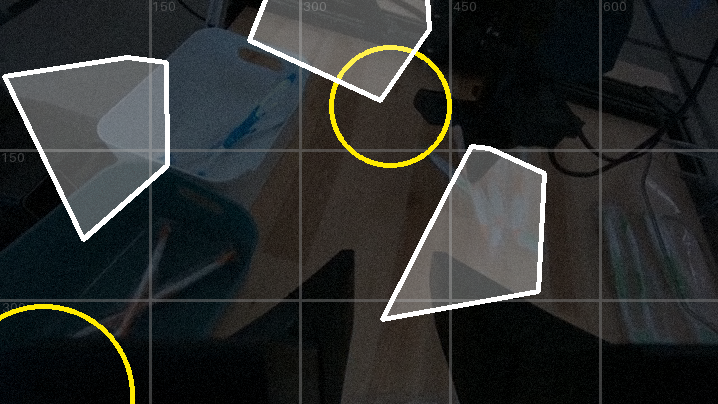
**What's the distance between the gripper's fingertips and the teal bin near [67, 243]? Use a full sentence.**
Measured at the fingertips, my distance to the teal bin near [67, 243] is 29.8 centimeters.

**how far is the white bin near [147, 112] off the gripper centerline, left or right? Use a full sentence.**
Laterally, the white bin near [147, 112] lies away from the gripper tips by 22.7 centimeters to the left.

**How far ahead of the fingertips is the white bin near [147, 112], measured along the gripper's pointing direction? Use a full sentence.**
The forward distance from the fingertips along the gripper's axis to the white bin near [147, 112] is 28.2 centimeters.

